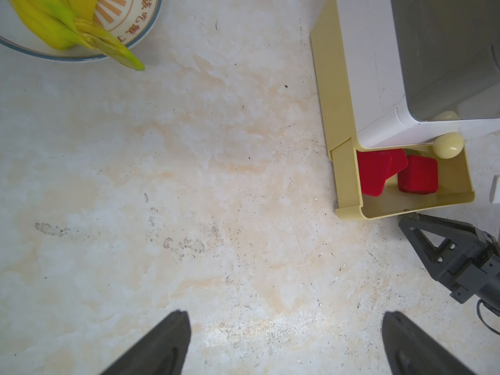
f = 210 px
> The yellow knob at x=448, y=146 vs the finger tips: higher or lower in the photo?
higher
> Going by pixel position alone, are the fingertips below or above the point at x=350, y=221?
below
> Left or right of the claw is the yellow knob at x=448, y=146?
right
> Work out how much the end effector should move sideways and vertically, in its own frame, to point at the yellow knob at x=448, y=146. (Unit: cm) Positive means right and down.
[18.6, -3.2]
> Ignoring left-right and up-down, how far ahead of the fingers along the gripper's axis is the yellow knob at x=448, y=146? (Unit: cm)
16.9
